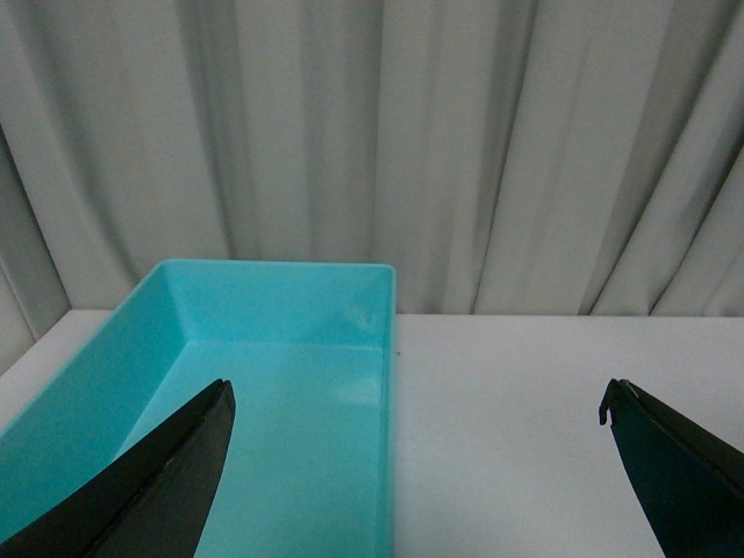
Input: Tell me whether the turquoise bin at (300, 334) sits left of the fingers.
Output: Yes
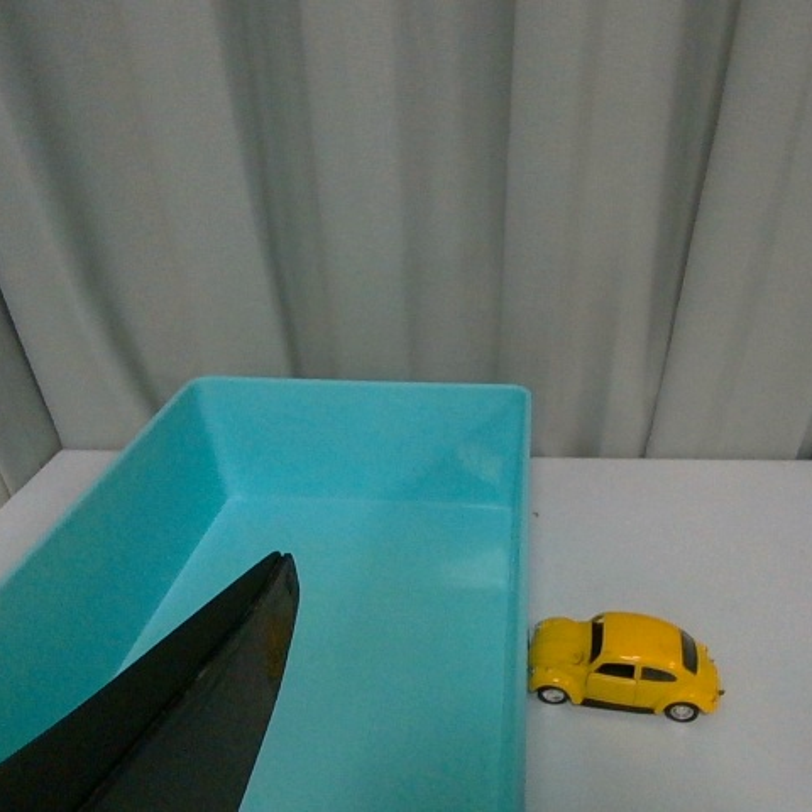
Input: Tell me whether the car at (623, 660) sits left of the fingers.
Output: No
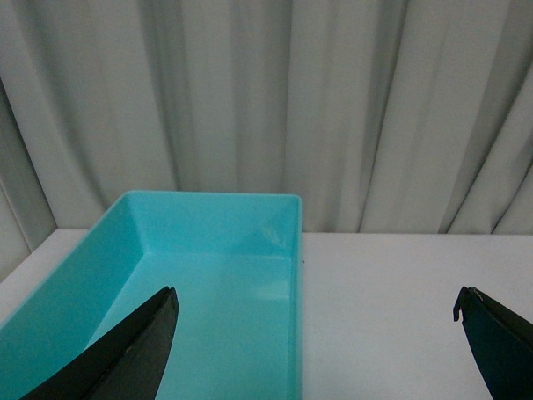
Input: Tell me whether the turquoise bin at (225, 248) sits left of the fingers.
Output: Yes
